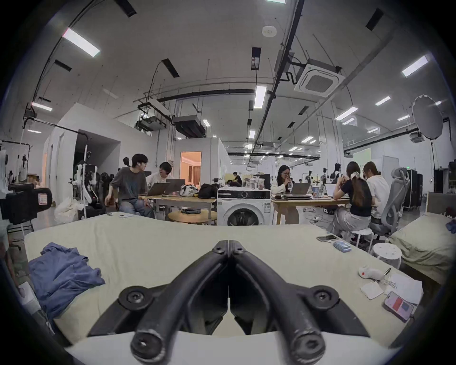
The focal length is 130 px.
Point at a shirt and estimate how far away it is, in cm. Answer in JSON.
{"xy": [132, 184], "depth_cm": 162.3}
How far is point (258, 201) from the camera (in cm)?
142.5
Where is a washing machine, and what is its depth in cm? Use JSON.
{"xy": [239, 205], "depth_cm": 144.3}
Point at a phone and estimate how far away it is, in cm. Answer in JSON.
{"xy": [323, 238], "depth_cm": 69.6}
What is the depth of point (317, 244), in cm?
64.4
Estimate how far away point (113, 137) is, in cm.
352.5
